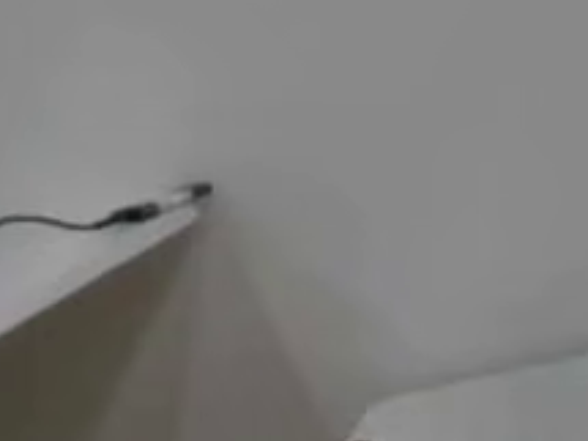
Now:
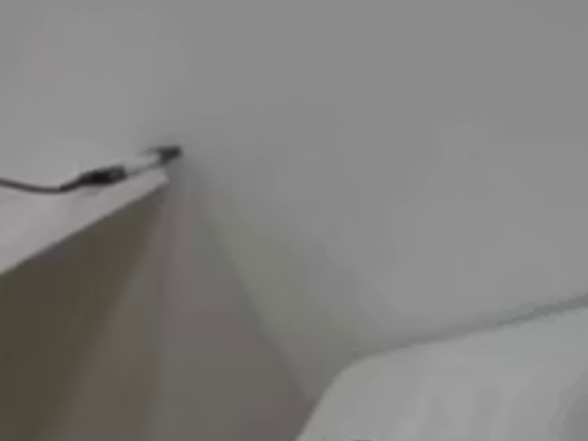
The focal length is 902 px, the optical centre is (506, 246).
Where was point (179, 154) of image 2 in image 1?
[210, 192]
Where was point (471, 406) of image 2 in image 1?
out of view
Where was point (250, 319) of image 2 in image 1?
[277, 355]
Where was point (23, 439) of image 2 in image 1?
out of view
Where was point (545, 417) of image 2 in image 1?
out of view
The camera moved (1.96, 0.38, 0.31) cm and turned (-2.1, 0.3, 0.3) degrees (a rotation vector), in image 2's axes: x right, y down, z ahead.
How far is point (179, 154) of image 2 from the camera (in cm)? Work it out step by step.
Match in image 1: (210, 192)
Lens distortion: small
Corrected for the turn = (210, 192) rotated by (2.1, -0.3, -0.3) degrees = (204, 160)
Parallax in x = 204 − 179 = 25 px
Pixels from centre = 204 − 506 = -302 px
Depth = (focal length × move right − pixels from centre × move ahead) / parallax = (902 × 1.96 − (-302) × 0.31) / 25 = (1767.92 − (-93.62)) / 25 = 1861.54 / 25 = 74.5 cm
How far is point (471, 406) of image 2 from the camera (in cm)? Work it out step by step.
Match in image 1: out of view, so can't triangulate
Depth ≈ 62.9 cm
